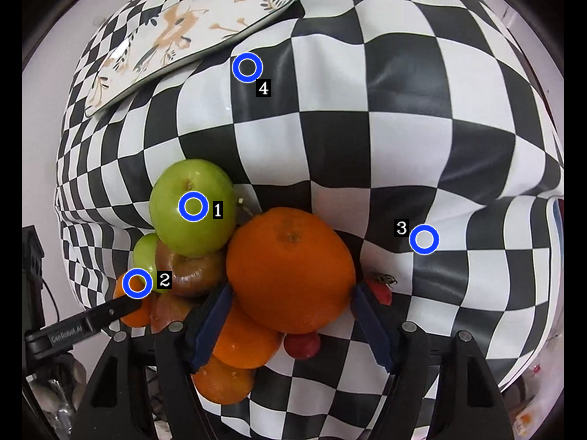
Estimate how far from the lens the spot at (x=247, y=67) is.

3.3 in

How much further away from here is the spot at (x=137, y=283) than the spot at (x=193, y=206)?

2.3 in

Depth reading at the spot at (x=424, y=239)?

4.1 in

